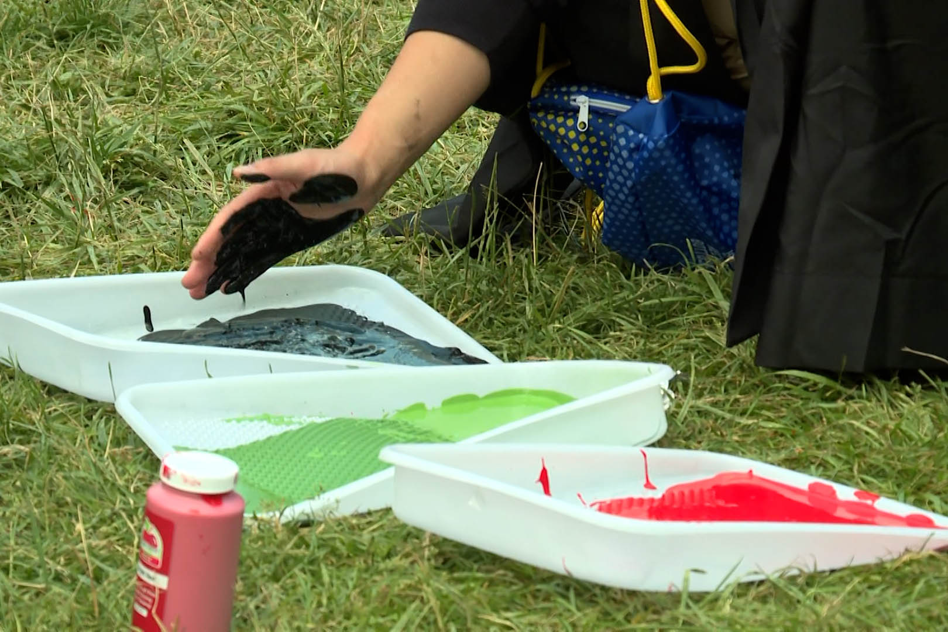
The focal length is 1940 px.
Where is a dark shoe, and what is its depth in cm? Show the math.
Location: (436, 222)
Edge pixels: (382, 230), (469, 216)
Size in pixels = sqrt((469 - 382)**2 + (230 - 216)**2) = 88 px
True size ~ 8.6 cm
Depth = focal length * true size / size in pixels = 1940 * 8.6 / 88 = 189.6 cm
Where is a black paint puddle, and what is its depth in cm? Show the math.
Location: (318, 337)
Edge pixels: (141, 337), (483, 360)
Size in pixels = sqrt((483 - 141)**2 + (360 - 337)**2) = 343 px
True size ~ 28.4 cm
Depth = focal length * true size / size in pixels = 1940 * 28.4 / 343 = 160.6 cm
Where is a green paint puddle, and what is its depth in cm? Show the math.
Location: (362, 442)
Edge pixels: (240, 477), (570, 397)
Size in pixels = sqrt((570 - 240)**2 + (477 - 397)**2) = 340 px
True size ~ 24.2 cm
Depth = focal length * true size / size in pixels = 1940 * 24.2 / 340 = 138.1 cm
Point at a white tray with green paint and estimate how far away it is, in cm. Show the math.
Location: (385, 409)
Edge pixels: (146, 440), (662, 398)
Size in pixels = sqrt((662 - 146)**2 + (440 - 398)**2) = 518 px
True size ~ 37.7 cm
Depth = focal length * true size / size in pixels = 1940 * 37.7 / 518 = 141.2 cm
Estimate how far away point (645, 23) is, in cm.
158.7
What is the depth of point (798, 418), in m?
1.477
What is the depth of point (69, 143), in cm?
201.6
